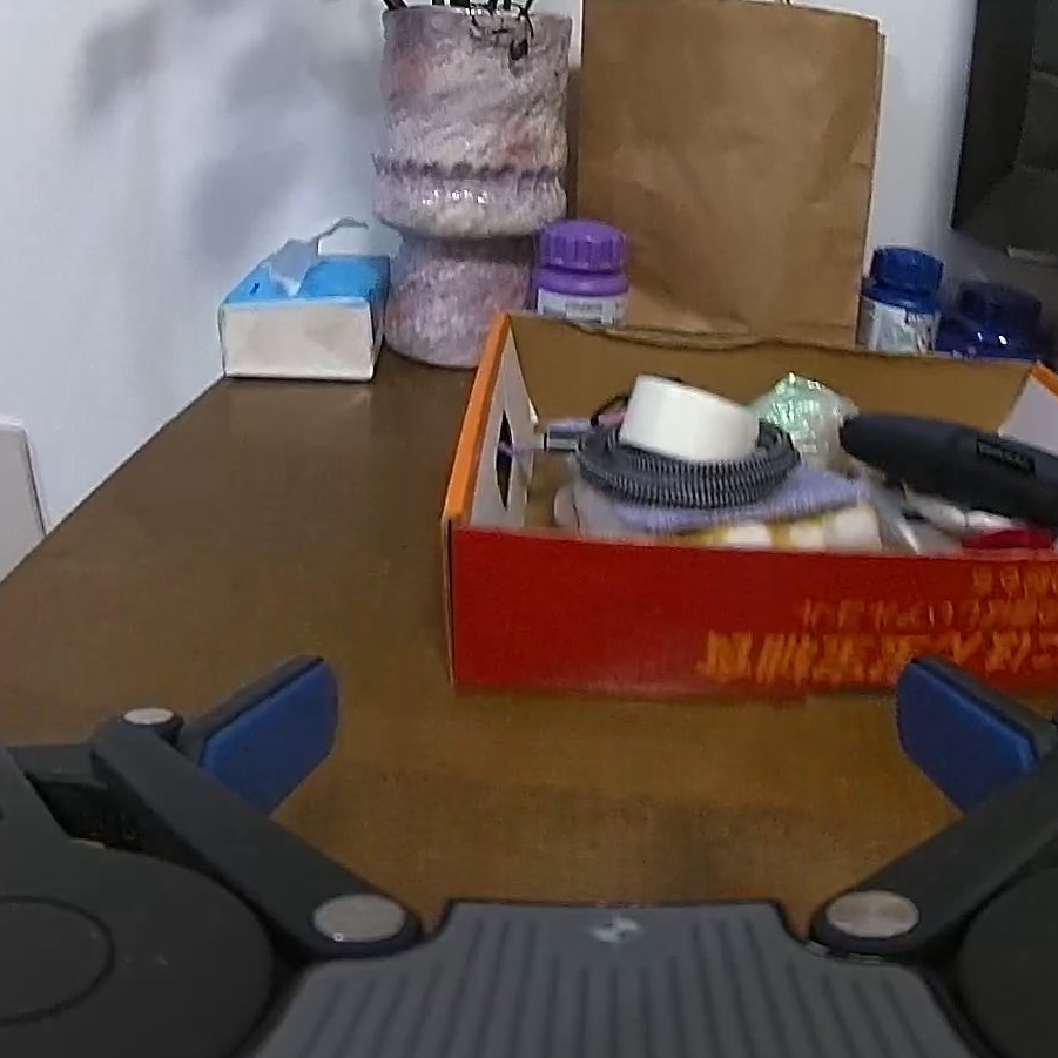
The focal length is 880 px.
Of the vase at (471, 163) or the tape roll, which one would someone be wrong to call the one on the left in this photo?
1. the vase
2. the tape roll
2
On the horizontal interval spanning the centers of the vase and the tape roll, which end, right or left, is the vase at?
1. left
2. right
1
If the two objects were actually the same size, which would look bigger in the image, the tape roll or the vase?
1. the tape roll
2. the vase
1
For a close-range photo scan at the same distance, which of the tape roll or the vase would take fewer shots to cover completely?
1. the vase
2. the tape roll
2
